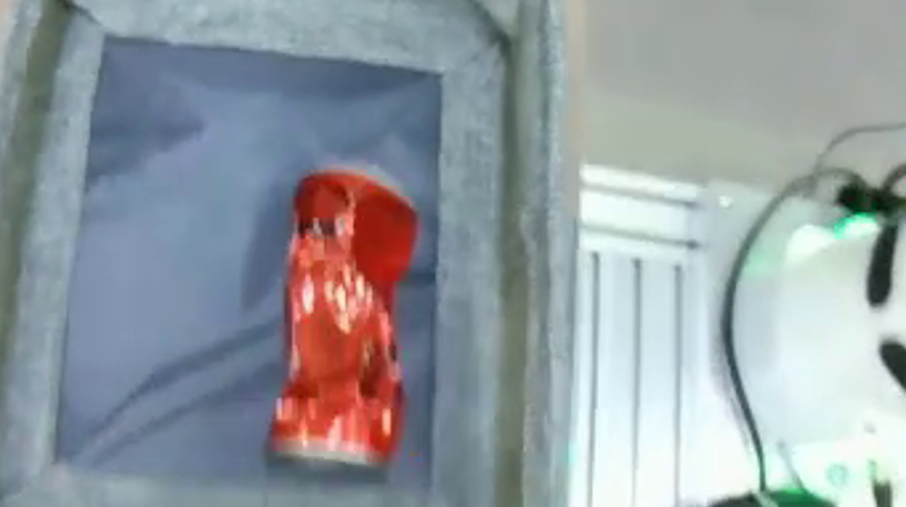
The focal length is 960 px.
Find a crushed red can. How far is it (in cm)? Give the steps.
Location: (352, 221)
Endpoints: (332, 460), (362, 170)
Apparent size = sqrt((362 - 332)**2 + (460 - 170)**2) = 292 px
Real size ~ 11.9 cm
Distance from the camera = focal length * real size / apparent size = 960 * 11.9 / 292 = 39.1 cm
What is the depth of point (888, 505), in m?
0.573
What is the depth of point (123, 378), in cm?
39.3
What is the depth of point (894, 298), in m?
0.460
